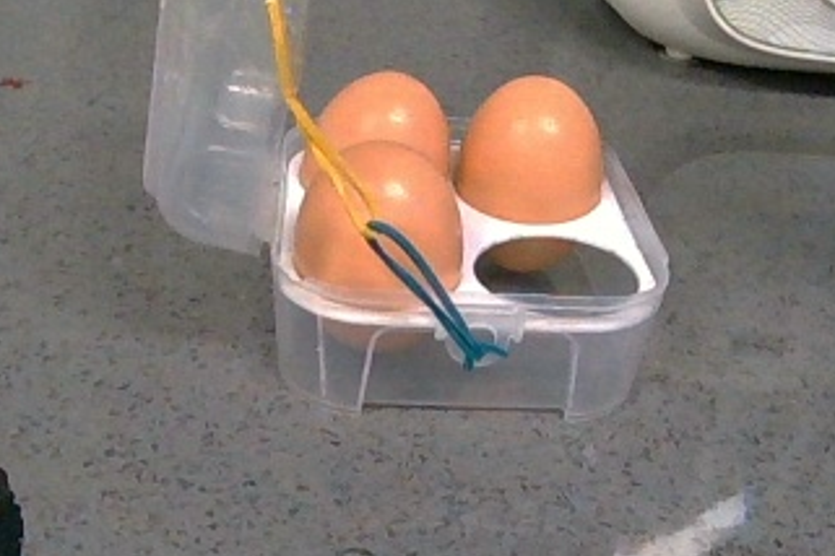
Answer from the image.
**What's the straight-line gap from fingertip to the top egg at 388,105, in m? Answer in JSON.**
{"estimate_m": 0.20}

